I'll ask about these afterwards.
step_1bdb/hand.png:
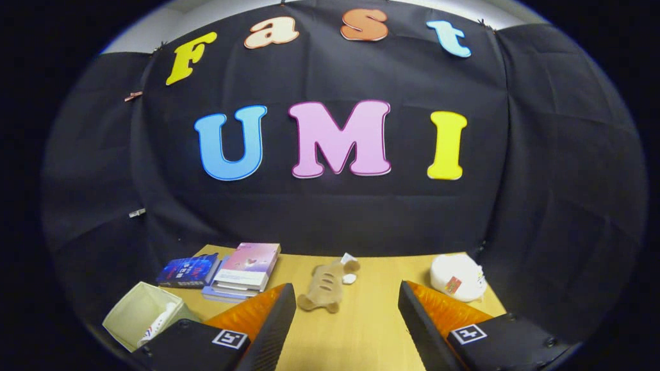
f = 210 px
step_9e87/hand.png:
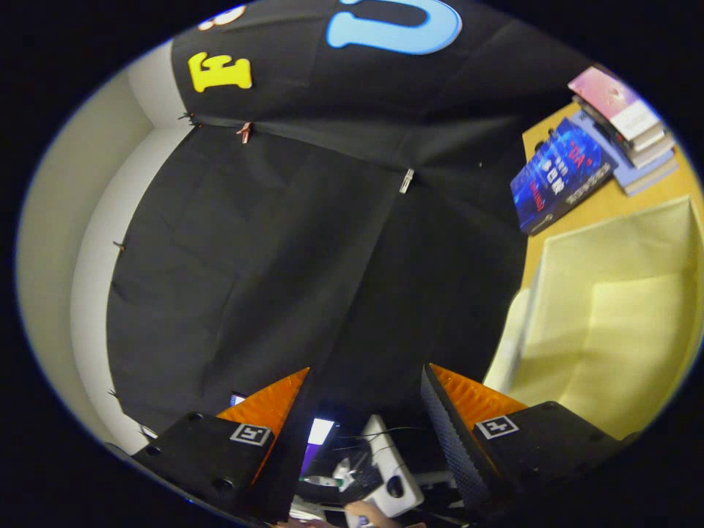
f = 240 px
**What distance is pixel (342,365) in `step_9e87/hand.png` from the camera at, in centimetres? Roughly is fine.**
74 centimetres or so.

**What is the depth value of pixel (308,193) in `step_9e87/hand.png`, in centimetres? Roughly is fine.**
Estimated at 80 centimetres.

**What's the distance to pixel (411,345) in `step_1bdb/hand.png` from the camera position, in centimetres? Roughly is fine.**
It's about 31 centimetres away.

